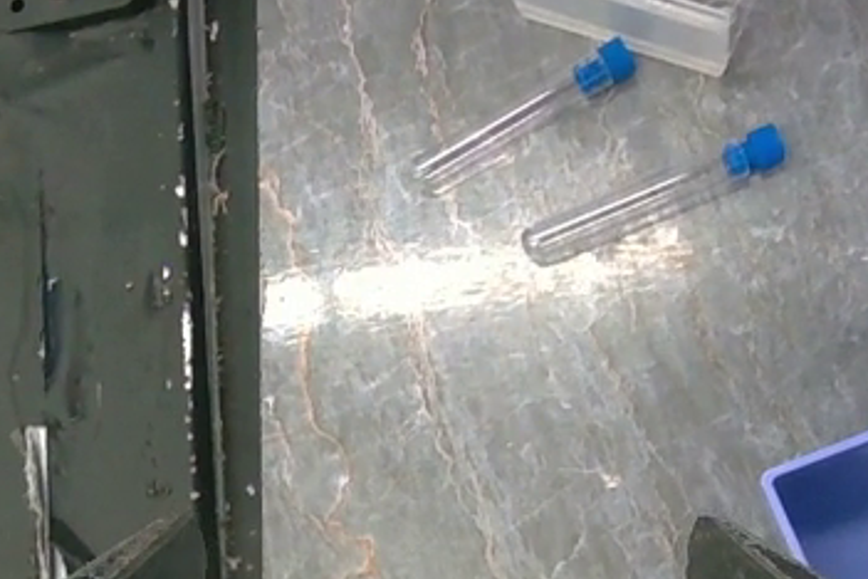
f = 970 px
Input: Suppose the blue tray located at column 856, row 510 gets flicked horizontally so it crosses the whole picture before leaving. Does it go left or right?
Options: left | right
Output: left
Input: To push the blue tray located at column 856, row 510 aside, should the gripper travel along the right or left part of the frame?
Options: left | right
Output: right
